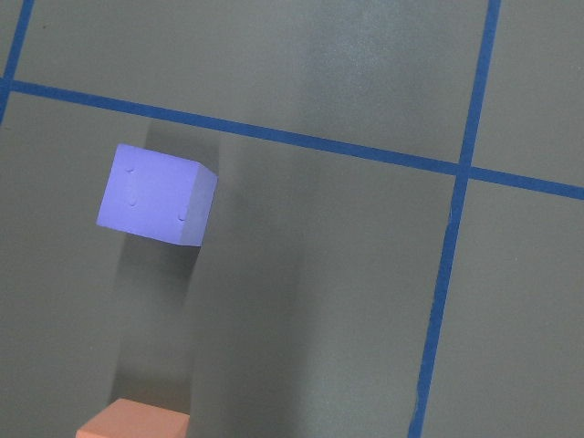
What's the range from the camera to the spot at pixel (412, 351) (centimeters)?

34.0 cm

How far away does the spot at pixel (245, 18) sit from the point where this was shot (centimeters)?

36.8 cm

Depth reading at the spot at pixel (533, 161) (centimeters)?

34.7 cm

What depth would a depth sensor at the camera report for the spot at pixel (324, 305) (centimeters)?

34.5 cm

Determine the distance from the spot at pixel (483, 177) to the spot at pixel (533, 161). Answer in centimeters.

4.3 cm

